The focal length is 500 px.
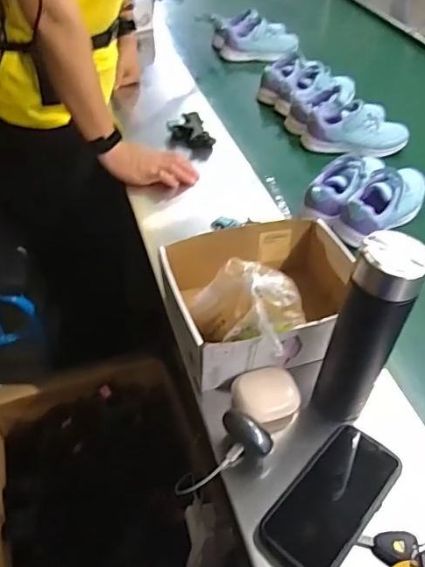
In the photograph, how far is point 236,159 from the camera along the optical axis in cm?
98.5

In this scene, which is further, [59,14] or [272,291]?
[59,14]

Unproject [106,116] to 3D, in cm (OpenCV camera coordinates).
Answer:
(-16.7, -26.6, 82.1)

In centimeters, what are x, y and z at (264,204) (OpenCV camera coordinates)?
(9.4, -13.9, 88.6)

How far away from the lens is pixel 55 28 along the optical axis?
723 mm

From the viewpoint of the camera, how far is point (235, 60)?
137.7 cm

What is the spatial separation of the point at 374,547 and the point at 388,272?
0.854ft

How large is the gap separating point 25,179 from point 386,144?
734 millimetres

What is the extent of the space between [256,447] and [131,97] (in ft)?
2.954

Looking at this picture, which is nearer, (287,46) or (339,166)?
(339,166)

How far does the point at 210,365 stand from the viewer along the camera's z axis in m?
0.535

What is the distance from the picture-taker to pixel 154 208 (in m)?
0.853

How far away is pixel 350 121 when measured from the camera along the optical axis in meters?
1.004

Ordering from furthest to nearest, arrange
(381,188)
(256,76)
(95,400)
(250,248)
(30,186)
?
(256,76) → (30,186) → (95,400) → (381,188) → (250,248)

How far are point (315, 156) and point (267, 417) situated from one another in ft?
2.182

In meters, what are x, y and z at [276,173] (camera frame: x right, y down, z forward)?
(0.136, -0.227, 1.042)

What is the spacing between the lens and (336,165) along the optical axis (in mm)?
867

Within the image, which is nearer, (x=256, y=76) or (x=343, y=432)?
(x=343, y=432)

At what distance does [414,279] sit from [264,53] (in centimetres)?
113.1

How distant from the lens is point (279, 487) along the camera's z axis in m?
0.493

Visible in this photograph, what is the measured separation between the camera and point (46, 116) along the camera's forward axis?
0.892 m

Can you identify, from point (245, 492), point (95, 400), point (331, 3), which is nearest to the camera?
point (245, 492)

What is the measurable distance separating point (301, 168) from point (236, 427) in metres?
0.665
